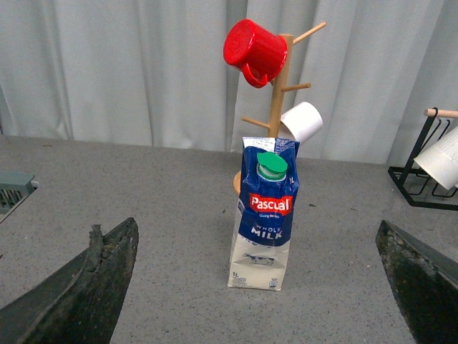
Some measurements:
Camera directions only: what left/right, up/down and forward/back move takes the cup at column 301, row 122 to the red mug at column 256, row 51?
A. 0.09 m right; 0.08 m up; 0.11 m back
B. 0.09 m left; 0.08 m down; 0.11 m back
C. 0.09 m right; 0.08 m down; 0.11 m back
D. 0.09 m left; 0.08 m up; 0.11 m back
D
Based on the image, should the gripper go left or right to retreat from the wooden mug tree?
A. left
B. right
A
